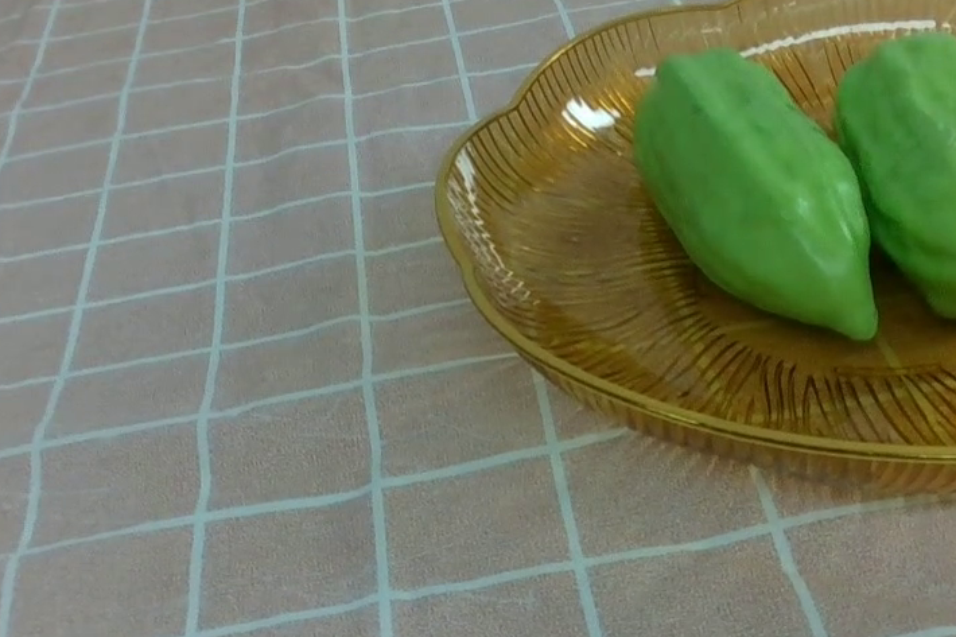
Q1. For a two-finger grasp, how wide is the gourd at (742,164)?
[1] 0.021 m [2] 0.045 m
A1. [2] 0.045 m

